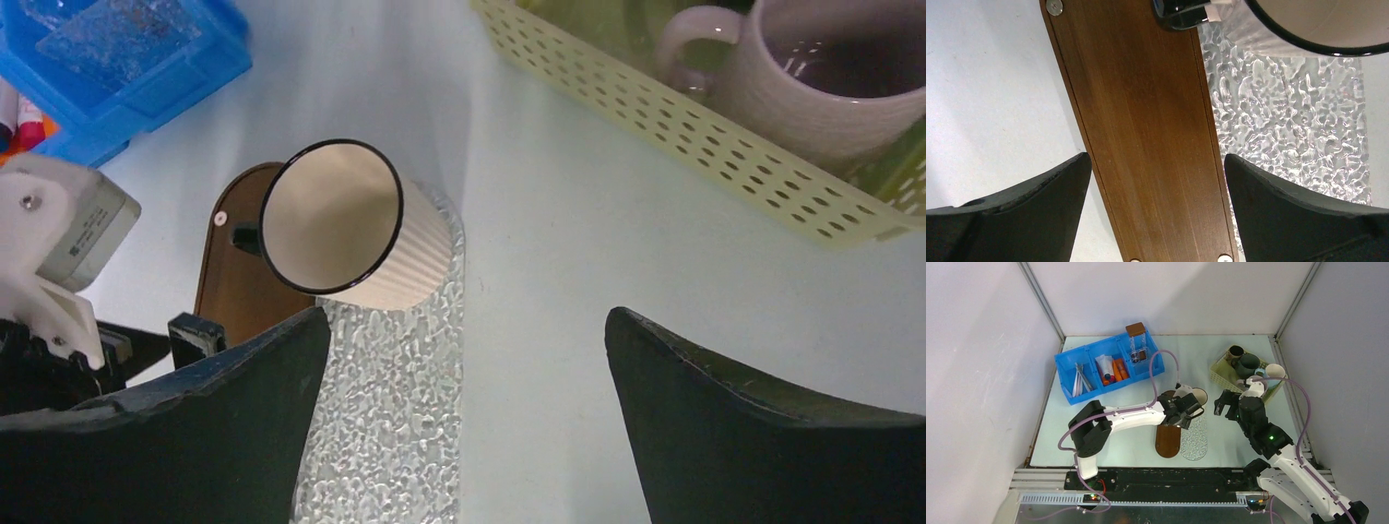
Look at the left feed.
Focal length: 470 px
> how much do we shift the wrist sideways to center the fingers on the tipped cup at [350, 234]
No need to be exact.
left by 8 centimeters
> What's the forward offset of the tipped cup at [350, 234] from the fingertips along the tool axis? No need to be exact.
approximately 14 centimeters
